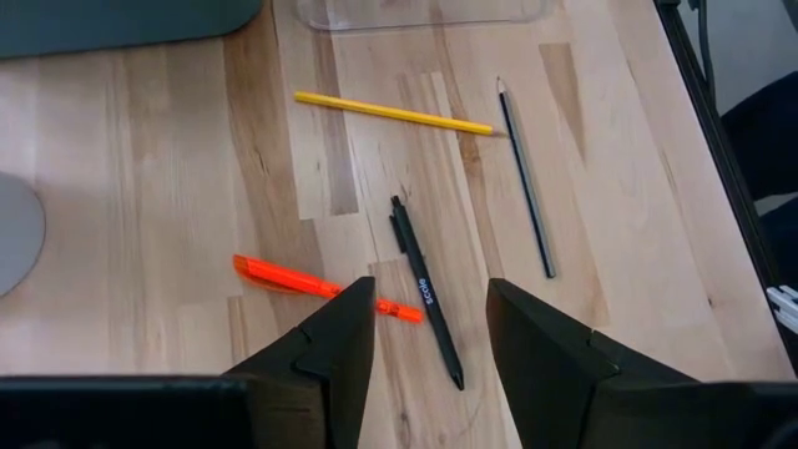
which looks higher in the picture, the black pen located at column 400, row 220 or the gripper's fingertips the black pen located at column 400, row 220
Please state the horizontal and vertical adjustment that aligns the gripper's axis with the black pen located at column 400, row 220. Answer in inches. left by 0.5 in; down by 1.7 in
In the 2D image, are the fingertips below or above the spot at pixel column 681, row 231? below
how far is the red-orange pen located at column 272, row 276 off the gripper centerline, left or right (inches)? left by 4.0 in
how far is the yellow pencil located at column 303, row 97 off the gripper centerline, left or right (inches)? left by 3.5 in
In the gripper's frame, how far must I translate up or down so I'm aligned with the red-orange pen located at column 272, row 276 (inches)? down by 2.8 in
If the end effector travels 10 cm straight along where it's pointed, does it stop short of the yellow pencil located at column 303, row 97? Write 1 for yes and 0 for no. 1
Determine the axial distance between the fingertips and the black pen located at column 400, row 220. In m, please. about 0.190 m
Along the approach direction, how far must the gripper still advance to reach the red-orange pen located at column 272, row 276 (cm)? about 15.6 cm
